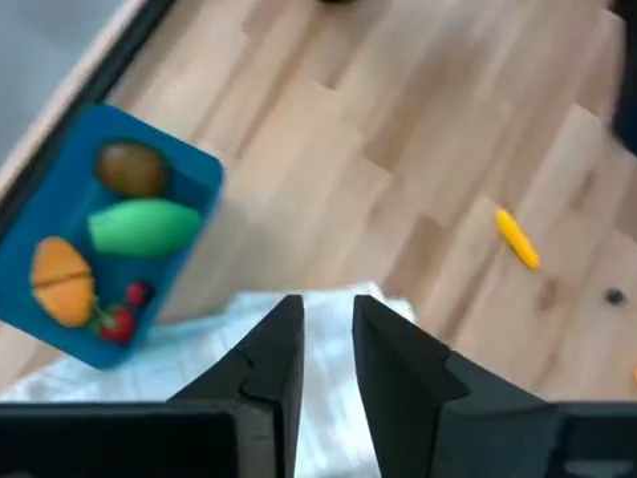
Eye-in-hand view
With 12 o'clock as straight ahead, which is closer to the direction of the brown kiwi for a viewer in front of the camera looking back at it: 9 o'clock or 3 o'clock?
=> 3 o'clock
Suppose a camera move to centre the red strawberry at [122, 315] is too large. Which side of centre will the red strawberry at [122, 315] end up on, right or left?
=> Right
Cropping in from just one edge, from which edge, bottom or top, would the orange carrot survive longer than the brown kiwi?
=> Top
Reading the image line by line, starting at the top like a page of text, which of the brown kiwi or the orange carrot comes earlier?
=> The brown kiwi
